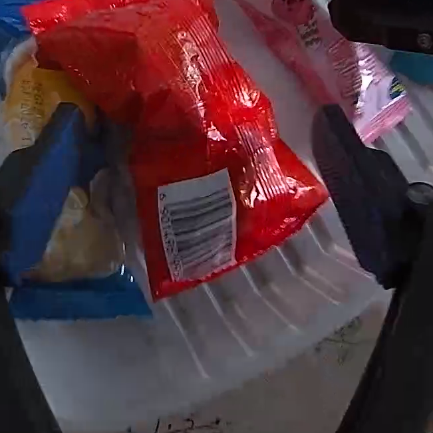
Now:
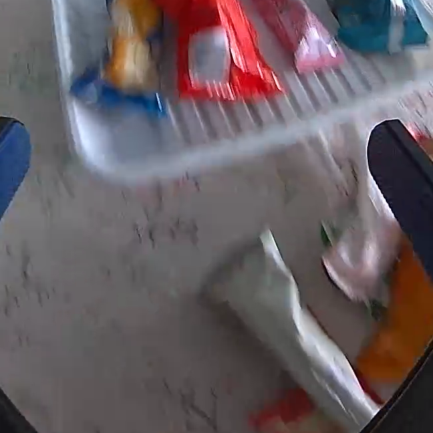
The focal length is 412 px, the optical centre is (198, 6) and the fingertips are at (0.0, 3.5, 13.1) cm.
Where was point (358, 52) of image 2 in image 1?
[426, 88]
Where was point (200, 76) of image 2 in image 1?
[191, 266]
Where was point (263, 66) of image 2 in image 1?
[293, 170]
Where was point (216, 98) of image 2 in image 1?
[221, 273]
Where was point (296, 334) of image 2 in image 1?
out of view
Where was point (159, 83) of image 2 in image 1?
[121, 246]
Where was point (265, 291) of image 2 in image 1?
out of view
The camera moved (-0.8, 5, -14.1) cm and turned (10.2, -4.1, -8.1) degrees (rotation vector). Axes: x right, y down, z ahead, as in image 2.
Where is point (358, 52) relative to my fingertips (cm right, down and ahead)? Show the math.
In image 1: (426, 88)
Lens distortion: large, but it has little effect on this depth
Corrected for the turn = (426, 88) rotated by (-10.2, 4.1, 8.1) degrees = (461, 211)
Disparity in y = 211 - 52 = 159 px
Pixels from centre = 211 - 6 = 205 px
Depth = (focal length * move down - pixels from centre * move ahead) / disparity = (412 * 5 - 205 * (-14.1)) / 159 = (2060 - (-2890.5)) / 159 = 4950.5 / 159 = 31.1 cm
Right of the camera: about 12.8 cm
Down from the camera: about 3.8 cm
Offset = (right, down, depth) - fingertips = (12.8, 3.8, 31.1) - (0.0, 3.5, 13.1) = (12.8, 0.3, 18.0) cm
Would the fingertips close on that exact spot? no
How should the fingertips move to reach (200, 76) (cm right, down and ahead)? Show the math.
In image 1: (191, 266)
Lens distortion: large, but it has little effect on this depth
Corrected for the turn = (191, 266) rotated by (-10.2, 4.1, 8.1) degrees = (174, 380)
Disparity in y = 380 - 76 = 304 px
Pixels from centre = 380 - 6 = 374 px
Depth = (focal length * move down - pixels from centre * move ahead) / disparity = (412 * 5 - 374 * (-14.1)) / 304 = (2060 - (-5273.4)) / 304 = 7333.4 / 304 = 24.1 cm
Right of the camera = (x - centre x) * depth / focal length = (200 - 198) * 24.1 / 412 = 0.1 cm
Down from the camera = (y - centre y) * depth / focal length = (76 - 6) * 24.1 / 412 = 4.1 cm
Offset = (right, down, depth) - fingertips = (0.1, 4.1, 24.1) - (0.0, 3.5, 13.1) = (0.1, 0.6, 11.0) cm
Would the fingertips close on that exact spot? no
